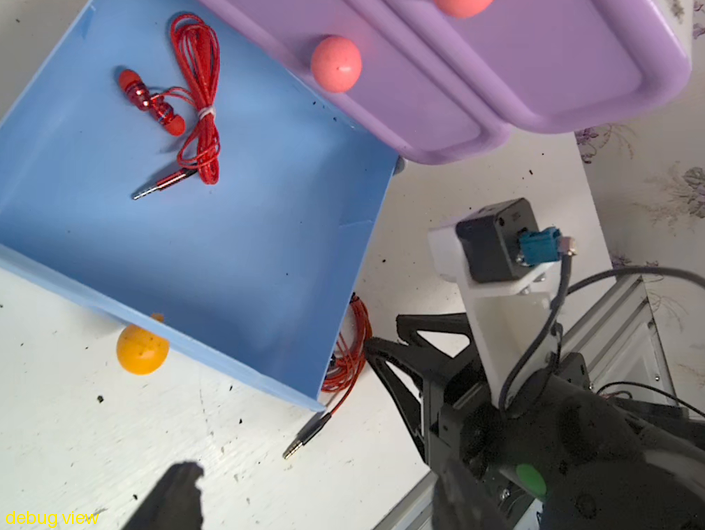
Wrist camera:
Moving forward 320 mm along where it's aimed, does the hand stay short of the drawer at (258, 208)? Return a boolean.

False

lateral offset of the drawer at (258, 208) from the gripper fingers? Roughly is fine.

41 mm left.

